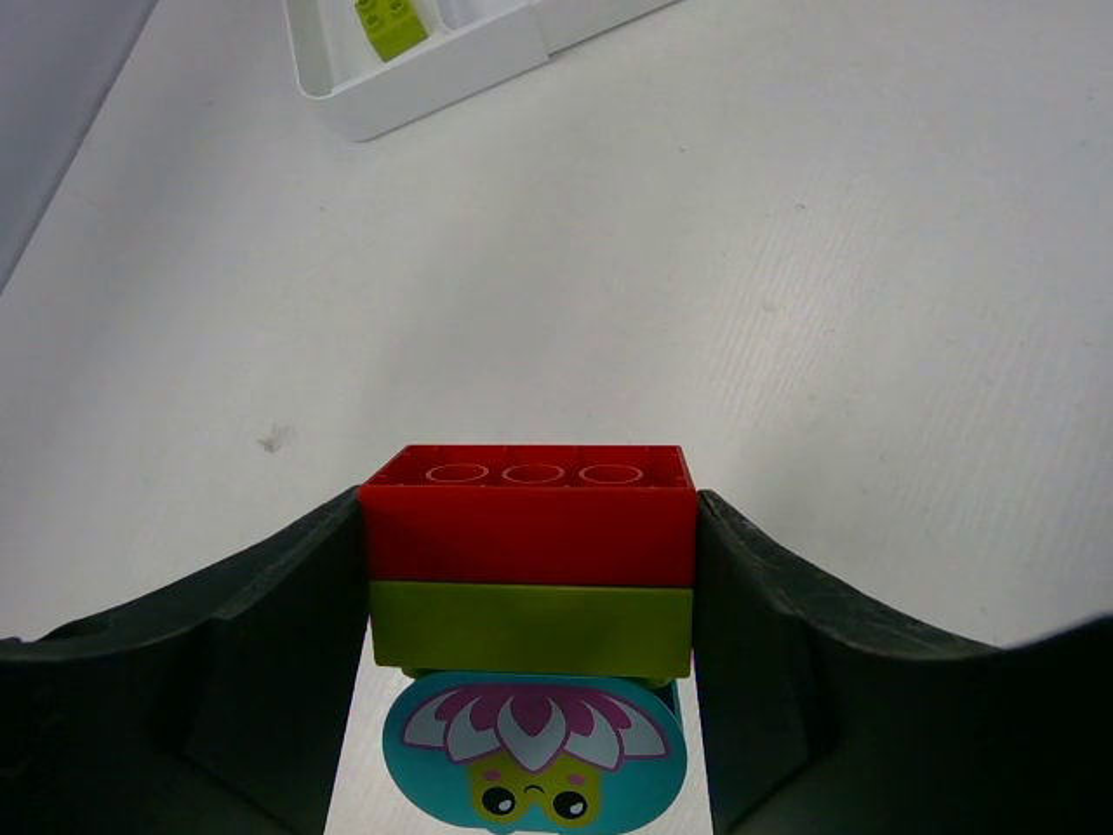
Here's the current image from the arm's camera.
Vertically in the image, from the lime green lego near x=562, y=630 to the white divided tray near x=484, y=42: up or down? Answer: up
Seen from the camera, does the lime green lego near x=562, y=630 appear farther or closer than the white divided tray near x=484, y=42? Answer: closer
